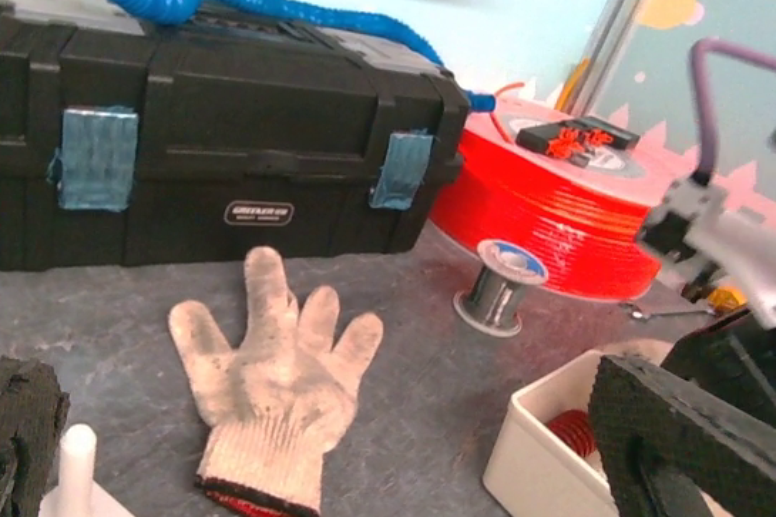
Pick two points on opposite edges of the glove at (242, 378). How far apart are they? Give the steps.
Physical size ≈ 12.2 cm
Endpoints: (180, 357), (353, 416)
Apparent size = √((353 − 180)² + (416 − 357)²) = 183 px
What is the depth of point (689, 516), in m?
0.080
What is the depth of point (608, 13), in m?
0.807
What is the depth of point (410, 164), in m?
0.493
